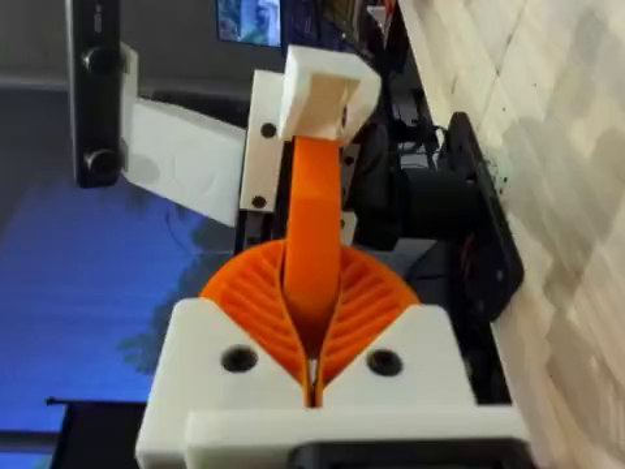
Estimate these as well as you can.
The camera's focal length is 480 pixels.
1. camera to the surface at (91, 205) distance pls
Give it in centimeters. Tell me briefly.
That's 202.7 cm.
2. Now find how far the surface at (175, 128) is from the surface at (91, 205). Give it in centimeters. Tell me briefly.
Best guess: 195.4 cm.
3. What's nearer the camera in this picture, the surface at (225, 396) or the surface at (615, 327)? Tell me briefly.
Going with the surface at (225, 396).
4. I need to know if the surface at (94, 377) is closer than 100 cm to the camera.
no
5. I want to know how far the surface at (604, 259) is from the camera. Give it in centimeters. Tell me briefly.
The surface at (604, 259) sits about 25.4 cm away.
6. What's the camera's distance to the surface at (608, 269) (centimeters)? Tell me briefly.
It's about 25.1 cm away.
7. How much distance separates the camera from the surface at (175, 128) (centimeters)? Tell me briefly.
About 28.1 cm from the camera.
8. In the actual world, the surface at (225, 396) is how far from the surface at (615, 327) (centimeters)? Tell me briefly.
Straight line: 21.1 cm.
